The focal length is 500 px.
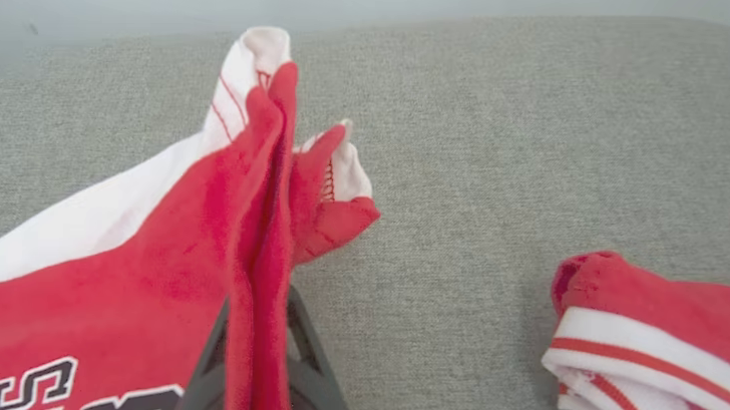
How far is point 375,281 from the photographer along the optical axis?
7.41 inches

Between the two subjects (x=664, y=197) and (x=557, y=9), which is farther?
(x=557, y=9)

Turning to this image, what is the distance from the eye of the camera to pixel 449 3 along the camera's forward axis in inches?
18.12

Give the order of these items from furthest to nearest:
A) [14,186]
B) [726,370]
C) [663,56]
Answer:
[663,56], [14,186], [726,370]

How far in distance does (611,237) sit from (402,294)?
0.091 m

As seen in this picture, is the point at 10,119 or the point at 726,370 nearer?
the point at 726,370

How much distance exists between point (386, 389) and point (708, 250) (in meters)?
0.146

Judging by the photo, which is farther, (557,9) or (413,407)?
(557,9)

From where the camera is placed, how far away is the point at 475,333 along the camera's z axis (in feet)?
0.590

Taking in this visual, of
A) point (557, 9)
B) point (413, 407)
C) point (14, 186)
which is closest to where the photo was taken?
point (413, 407)

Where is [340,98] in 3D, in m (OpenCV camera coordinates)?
(-0.014, -0.052, 0.256)

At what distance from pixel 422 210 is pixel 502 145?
5.6 centimetres

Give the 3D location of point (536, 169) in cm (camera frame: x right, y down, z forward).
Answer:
(7.4, -1.4, 23.6)

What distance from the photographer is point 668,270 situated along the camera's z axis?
208mm

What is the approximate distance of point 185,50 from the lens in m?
0.278

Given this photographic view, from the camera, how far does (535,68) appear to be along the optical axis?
0.288 metres

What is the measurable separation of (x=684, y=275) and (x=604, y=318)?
3.46 inches

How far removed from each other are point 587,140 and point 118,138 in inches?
8.67

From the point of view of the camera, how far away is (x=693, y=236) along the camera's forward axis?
22.2 centimetres

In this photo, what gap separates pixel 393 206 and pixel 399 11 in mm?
298

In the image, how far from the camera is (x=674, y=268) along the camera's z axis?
209 mm

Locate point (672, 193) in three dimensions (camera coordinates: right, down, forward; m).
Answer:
(0.131, -0.003, 0.237)

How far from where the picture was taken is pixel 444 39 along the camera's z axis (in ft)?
0.986
